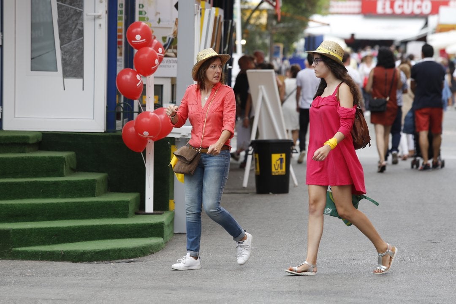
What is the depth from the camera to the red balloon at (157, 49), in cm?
1523.4
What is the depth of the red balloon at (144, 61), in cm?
1460.9
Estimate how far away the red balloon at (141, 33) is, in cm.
1471.1
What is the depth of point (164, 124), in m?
14.531
